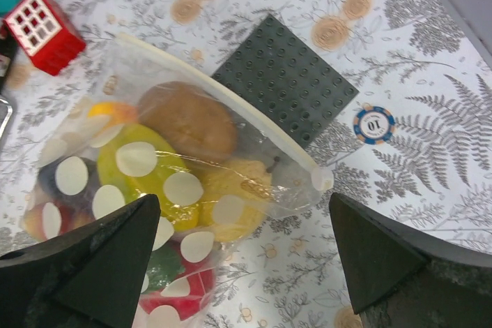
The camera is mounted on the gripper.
<question>How wide does the hand have to open to take the yellow fruit located at [239, 179]? Answer in mm. Just the number.</question>
<answer>53</answer>
<question>Distance from the bag located at [163, 136] to the yellow fruit located at [239, 179]? Answer in mm. Just the number.</question>
<answer>66</answer>
